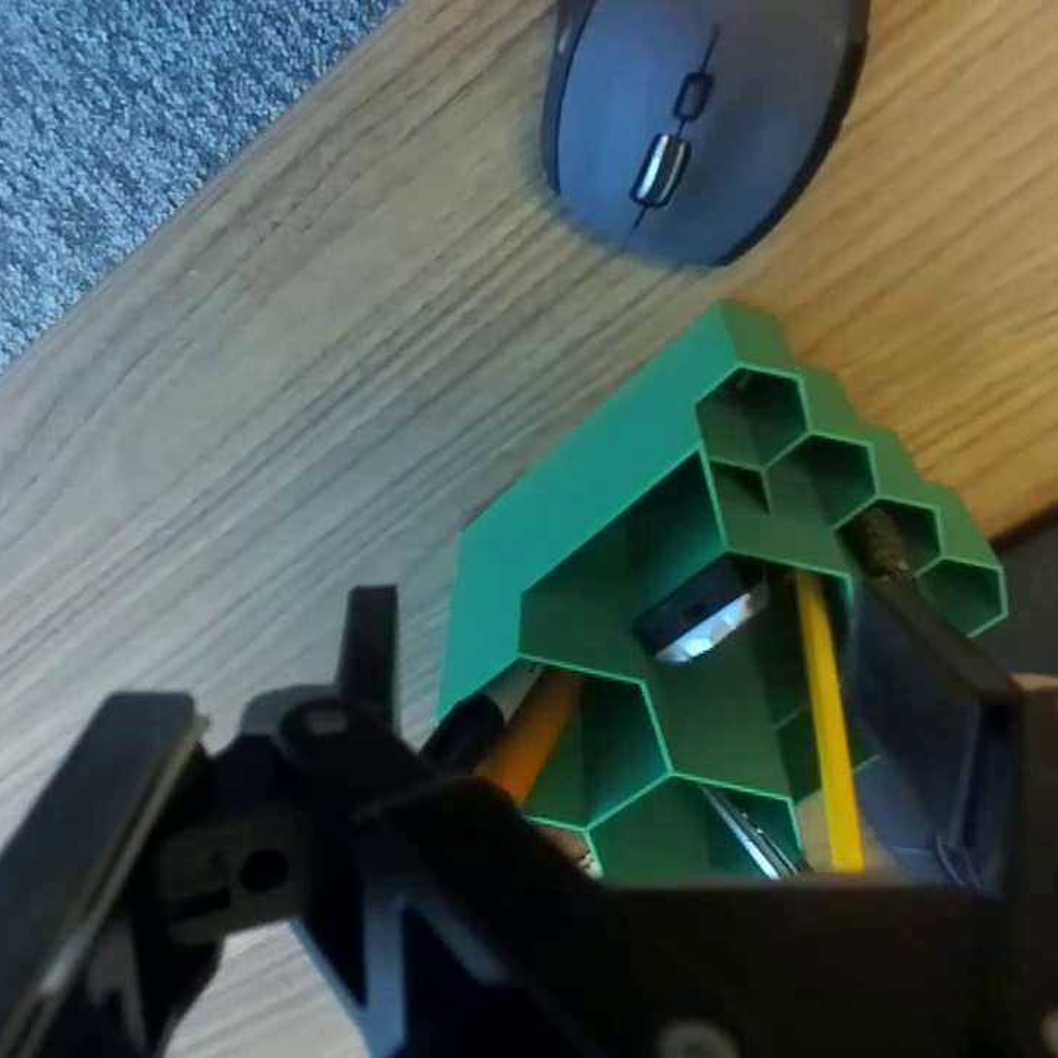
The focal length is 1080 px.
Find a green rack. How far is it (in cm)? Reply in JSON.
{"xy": [726, 460], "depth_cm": 26.4}
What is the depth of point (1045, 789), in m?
0.099
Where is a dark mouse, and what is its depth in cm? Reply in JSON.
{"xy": [700, 85], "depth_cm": 22.7}
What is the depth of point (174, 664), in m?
0.378
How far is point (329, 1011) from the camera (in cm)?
47.4
